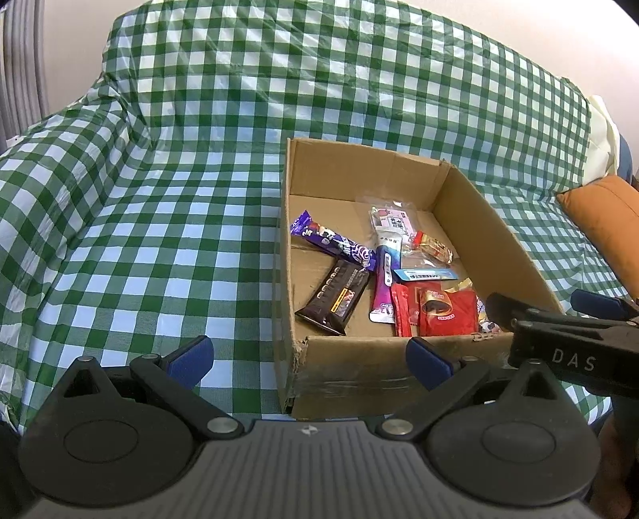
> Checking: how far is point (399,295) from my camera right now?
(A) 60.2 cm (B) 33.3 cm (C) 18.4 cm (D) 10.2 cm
B
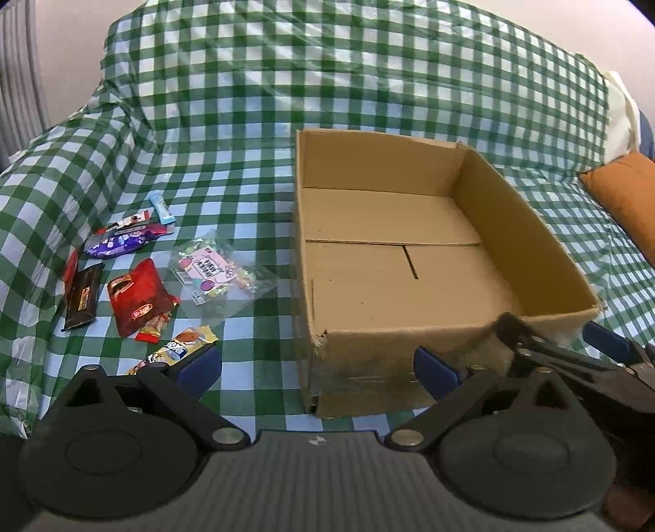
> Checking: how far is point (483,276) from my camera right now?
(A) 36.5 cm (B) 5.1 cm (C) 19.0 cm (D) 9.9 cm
A
